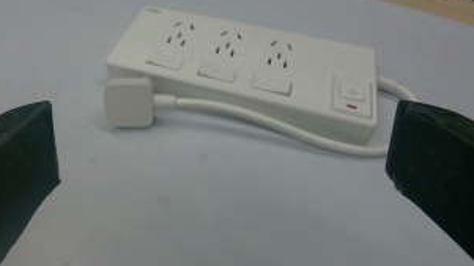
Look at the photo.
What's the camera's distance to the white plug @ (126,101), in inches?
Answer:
10.0 inches
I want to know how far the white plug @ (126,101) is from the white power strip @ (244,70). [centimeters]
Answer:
9.6 centimeters
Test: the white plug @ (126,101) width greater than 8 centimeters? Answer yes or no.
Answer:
no
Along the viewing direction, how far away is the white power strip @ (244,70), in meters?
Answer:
0.275 meters
